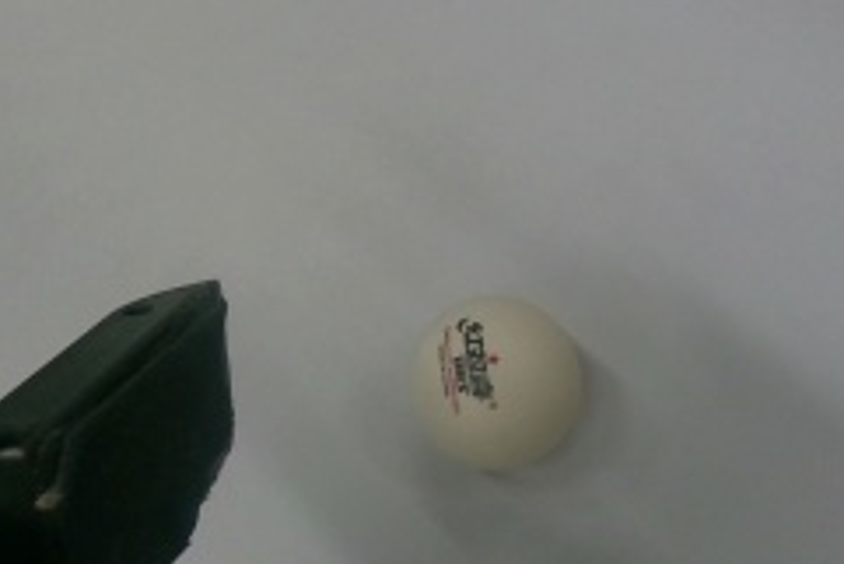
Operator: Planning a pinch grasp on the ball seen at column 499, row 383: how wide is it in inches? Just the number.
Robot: 1.4
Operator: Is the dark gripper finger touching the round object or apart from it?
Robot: The gripper finger is apart from the round object.
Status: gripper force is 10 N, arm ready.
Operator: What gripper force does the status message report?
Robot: The reported gripper force is 10 N.
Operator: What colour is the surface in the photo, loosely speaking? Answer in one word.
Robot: Grey
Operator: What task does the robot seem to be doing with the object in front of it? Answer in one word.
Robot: Grasping
